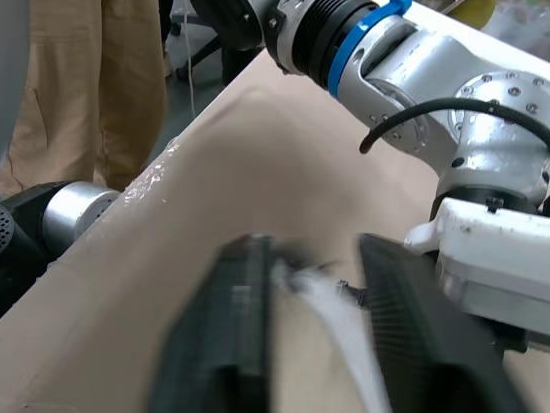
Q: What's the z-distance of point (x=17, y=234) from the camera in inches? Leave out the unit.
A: 11.1
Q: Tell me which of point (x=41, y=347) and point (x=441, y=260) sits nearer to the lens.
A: point (x=441, y=260)
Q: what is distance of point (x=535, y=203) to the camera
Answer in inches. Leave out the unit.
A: 6.6
